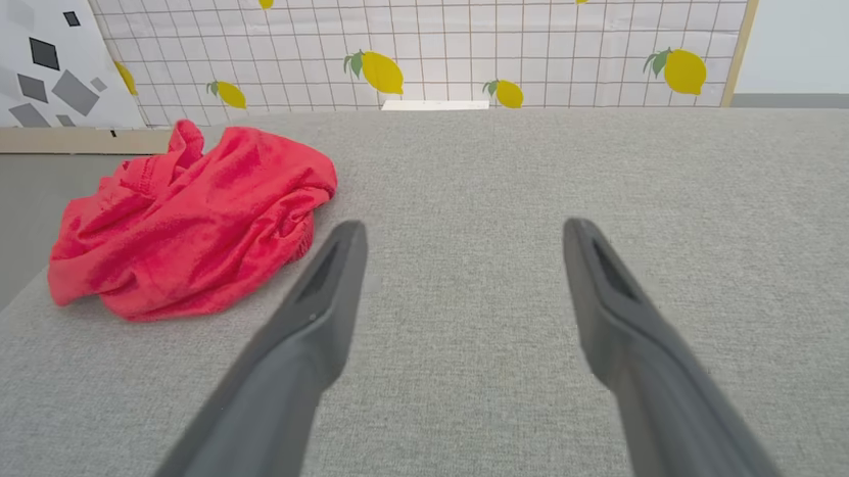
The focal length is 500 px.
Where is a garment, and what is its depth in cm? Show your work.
Position in the image: (194, 222)
Opposite edges: (97, 295), (301, 144)
Apparent span = sqrt((301 - 97)^2 + (295 - 144)^2) = 254 px
Real span ≈ 15.5 cm
Depth = focal length * real span / apparent span = 500 * 15.5 / 254 = 30.5 cm
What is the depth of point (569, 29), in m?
0.909
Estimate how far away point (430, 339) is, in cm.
26.8
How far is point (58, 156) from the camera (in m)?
1.207
